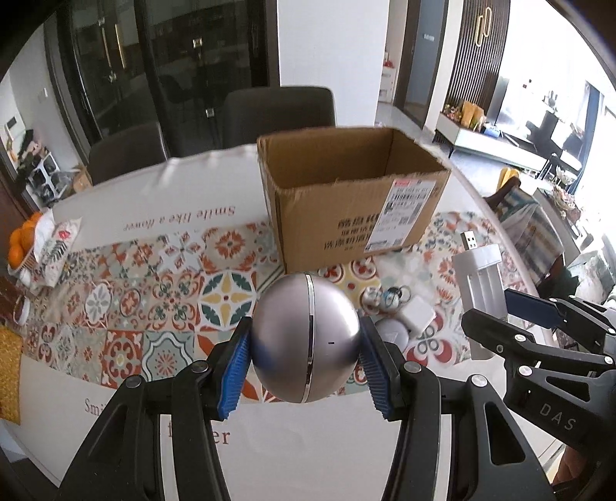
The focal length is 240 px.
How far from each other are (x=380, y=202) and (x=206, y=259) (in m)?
0.28

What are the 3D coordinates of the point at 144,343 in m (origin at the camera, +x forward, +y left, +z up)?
(0.280, 0.242, -0.121)

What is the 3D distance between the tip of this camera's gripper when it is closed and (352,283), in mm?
223

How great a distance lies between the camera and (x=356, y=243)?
0.32 m

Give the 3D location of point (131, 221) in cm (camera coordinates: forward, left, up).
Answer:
(42.4, 39.3, 9.1)

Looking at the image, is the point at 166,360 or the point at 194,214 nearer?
the point at 166,360

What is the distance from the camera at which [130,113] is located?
3.491 feet

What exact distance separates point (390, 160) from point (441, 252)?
0.622ft

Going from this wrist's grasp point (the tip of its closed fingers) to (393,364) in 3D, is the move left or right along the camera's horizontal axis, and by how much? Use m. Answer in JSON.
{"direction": "right", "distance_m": 0.033}

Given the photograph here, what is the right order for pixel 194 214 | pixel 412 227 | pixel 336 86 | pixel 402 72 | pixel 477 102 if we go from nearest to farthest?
1. pixel 412 227
2. pixel 194 214
3. pixel 336 86
4. pixel 477 102
5. pixel 402 72

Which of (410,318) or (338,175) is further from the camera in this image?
(338,175)

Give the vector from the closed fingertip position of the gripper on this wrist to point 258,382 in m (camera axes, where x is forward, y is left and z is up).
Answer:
(0.133, 0.058, -0.115)

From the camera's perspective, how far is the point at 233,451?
0.21 metres

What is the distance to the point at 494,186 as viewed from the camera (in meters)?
1.77

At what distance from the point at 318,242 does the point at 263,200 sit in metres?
0.20

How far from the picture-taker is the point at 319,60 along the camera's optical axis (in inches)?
37.38

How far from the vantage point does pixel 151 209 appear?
44.2 cm

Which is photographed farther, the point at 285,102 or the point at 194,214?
the point at 285,102

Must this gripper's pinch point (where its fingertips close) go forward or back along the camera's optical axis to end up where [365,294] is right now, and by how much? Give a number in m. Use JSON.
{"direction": "forward", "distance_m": 0.182}

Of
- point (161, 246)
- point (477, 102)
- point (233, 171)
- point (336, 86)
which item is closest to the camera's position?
point (161, 246)

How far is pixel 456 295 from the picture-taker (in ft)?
1.07

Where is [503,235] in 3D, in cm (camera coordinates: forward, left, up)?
(40.0, -45.2, 6.1)

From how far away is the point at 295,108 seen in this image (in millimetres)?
652

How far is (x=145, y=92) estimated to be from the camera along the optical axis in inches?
38.09

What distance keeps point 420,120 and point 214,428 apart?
3489mm

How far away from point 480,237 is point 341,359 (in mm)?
475

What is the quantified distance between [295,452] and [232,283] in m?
0.25
